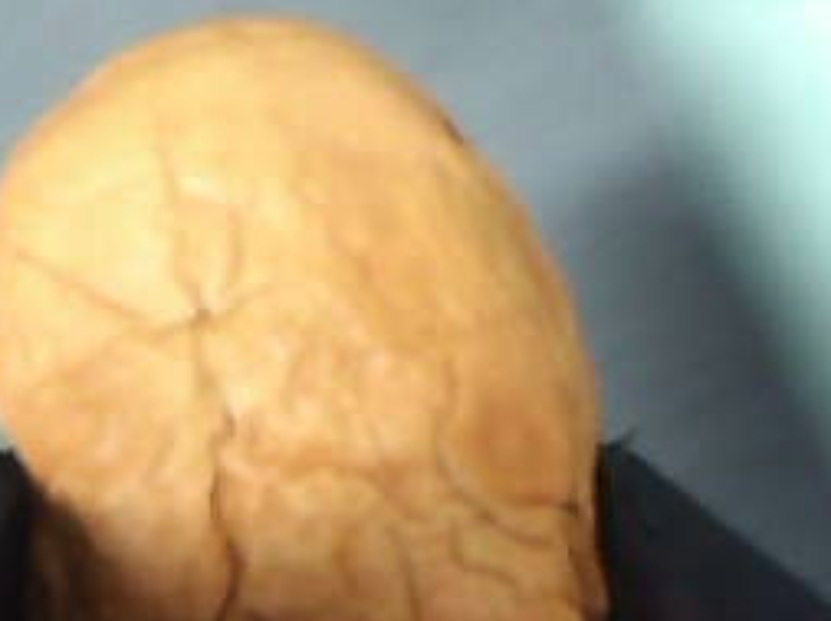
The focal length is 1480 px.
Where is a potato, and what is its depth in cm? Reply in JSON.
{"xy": [290, 372], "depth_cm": 11.0}
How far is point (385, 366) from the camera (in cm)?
11.0
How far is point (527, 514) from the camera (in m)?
0.109
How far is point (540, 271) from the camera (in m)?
0.122
